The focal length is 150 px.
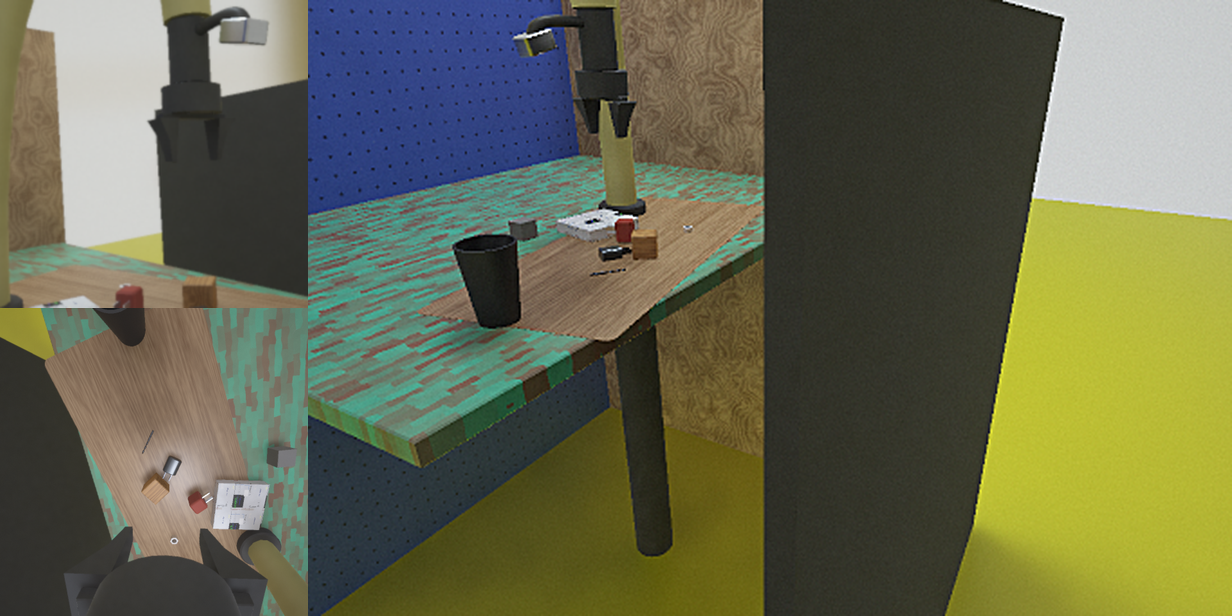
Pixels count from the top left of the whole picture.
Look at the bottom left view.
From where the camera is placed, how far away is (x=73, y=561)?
726 millimetres

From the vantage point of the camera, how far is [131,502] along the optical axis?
33.4cm

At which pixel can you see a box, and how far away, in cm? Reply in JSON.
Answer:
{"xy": [238, 504], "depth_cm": 29.0}

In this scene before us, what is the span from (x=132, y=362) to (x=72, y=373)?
0.107 meters

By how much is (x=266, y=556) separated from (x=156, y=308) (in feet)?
1.554

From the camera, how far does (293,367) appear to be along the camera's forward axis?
24.0 centimetres

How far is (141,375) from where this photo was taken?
10.55 inches

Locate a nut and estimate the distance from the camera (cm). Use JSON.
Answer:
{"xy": [175, 541], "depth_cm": 34.5}

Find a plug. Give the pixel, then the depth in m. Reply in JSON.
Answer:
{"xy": [171, 466], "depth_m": 0.286}

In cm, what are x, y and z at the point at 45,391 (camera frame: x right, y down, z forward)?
(-47.7, -31.7, 73.2)

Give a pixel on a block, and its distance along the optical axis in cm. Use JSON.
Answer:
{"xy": [281, 456], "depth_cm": 24.9}

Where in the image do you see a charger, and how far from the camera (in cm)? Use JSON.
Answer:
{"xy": [198, 502], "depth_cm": 28.0}

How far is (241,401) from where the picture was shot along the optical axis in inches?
10.31

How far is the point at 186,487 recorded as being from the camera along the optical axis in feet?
1.029

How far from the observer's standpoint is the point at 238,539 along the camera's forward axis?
1.086 feet

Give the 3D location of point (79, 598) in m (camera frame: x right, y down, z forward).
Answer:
(-0.035, 0.067, 0.078)

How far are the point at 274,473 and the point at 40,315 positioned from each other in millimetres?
1517

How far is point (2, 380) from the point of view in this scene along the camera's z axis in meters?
0.554

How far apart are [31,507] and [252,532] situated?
69.3cm

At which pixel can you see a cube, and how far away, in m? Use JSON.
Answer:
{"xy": [155, 488], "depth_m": 0.280}
